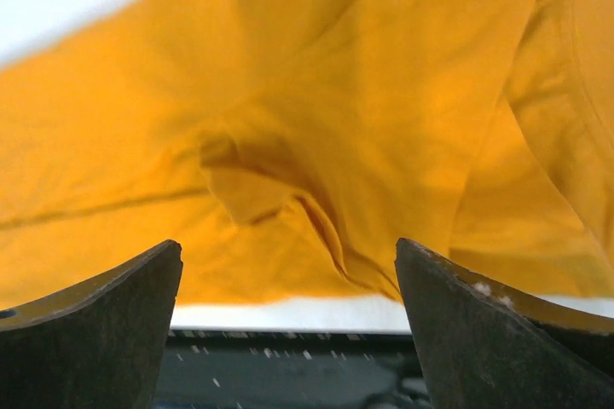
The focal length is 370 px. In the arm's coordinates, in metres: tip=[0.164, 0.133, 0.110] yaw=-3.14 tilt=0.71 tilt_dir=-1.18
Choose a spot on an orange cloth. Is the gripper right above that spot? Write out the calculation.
Orange cloth: at (280, 132)
Where the gripper would land: (335, 200)
Gap right in the image ~ -0.037 m
Gap up in the image ~ 0.043 m
Image right, in the arm's axes = (cos(yaw), sin(yaw)) = (cos(-3.14), sin(-3.14)) = (-1.000, -0.002)
Image up, in the arm's axes = (-sin(yaw), cos(yaw)) = (0.002, -1.000)
Move = gap right * image right + gap up * image up = -0.037 * (-1.000, -0.002) + 0.043 * (0.002, -1.000) = (0.037, -0.043) m
Target = tip + move = (0.164, 0.133) + (0.037, -0.043) = (0.201, 0.090) m
Length of the move = sqrt(0.037**2 + (-0.043)**2) = 0.057 m
Lined up (within 0.02 m)? 0.057 >= 0.02, so no
